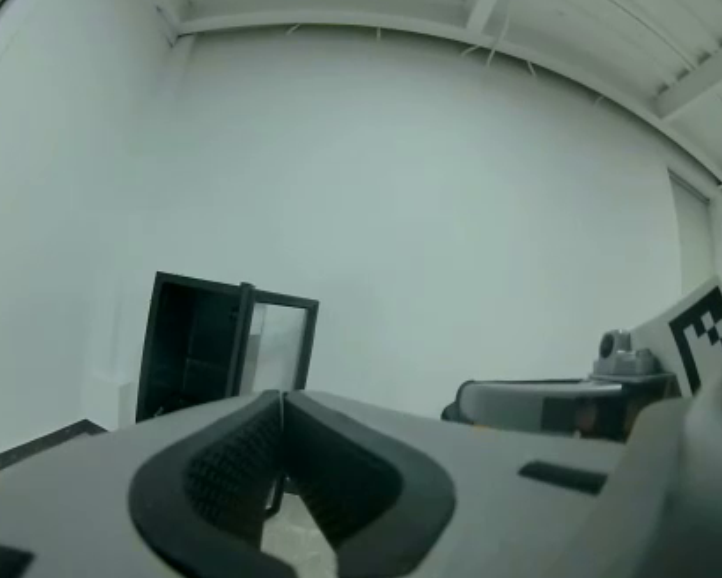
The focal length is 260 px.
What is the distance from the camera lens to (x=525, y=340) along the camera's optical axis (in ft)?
4.571

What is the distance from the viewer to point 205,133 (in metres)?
1.152

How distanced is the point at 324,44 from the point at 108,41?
4.161ft

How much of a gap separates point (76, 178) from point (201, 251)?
729 mm

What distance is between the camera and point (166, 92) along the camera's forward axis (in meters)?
1.081

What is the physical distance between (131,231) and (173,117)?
2.472 ft

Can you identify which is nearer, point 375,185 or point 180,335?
point 180,335

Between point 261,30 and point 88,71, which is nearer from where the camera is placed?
point 88,71

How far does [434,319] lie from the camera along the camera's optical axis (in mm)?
1311

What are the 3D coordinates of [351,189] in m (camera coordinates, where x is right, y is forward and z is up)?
(-0.034, 1.269, 0.488)

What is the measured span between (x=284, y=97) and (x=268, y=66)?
0.296 meters

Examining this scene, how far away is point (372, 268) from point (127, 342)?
4.413 feet

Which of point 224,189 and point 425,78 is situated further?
point 425,78

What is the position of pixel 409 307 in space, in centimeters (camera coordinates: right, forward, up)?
(22.9, 129.3, -8.7)

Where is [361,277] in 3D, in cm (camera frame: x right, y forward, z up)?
(0.5, 126.2, 5.3)

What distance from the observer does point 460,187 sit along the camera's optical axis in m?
1.362

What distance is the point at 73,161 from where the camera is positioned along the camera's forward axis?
0.656 m

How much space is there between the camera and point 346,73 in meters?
1.296

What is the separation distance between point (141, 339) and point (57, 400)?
1.885 feet

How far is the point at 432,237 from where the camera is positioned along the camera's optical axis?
1325mm

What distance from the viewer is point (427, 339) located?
1303mm
